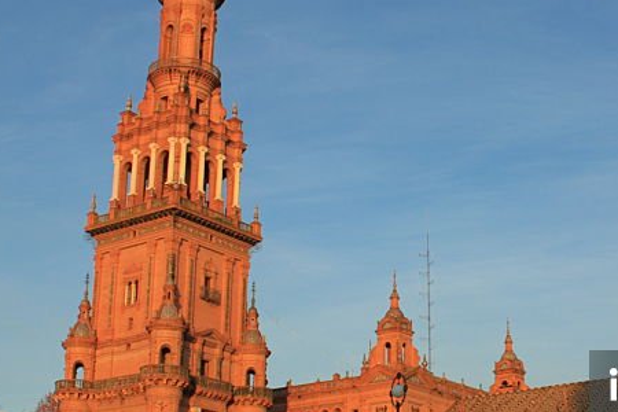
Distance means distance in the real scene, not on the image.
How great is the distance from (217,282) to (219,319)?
8.05 ft

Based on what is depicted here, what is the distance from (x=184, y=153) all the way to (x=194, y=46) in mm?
8960

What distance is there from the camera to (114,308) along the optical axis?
75354 millimetres

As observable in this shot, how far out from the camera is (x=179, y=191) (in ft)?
244

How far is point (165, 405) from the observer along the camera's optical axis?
68.2 meters

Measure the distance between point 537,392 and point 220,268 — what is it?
2279 cm

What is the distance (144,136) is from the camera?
78920mm

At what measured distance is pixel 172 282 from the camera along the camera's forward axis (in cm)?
7221

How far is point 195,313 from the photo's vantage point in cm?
7419

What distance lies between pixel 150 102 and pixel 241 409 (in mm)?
22171

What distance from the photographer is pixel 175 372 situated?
224 ft

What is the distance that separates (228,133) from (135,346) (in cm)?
1706

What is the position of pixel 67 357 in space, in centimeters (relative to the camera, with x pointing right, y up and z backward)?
(-1502, -959, -7439)

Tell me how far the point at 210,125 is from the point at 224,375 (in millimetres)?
17189

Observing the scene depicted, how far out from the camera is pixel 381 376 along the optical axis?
259 ft

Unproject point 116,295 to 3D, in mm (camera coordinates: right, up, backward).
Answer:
(-12259, -5820, -75693)

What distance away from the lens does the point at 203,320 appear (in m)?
74.9

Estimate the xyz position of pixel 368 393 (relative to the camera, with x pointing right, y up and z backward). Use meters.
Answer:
(4.12, -12.95, -78.99)
